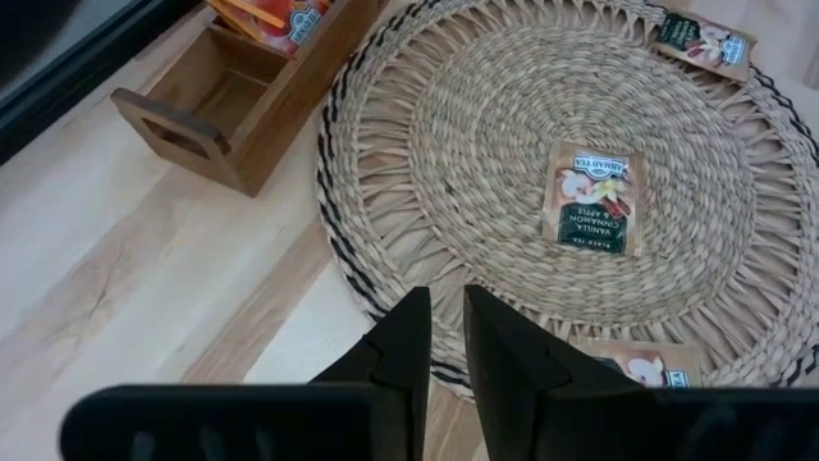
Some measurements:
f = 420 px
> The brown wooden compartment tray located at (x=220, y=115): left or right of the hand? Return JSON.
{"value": "left"}
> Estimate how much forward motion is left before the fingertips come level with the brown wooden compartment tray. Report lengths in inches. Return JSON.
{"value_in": 8.0}
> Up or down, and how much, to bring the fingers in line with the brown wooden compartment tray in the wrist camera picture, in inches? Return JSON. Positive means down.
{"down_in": -1.4}
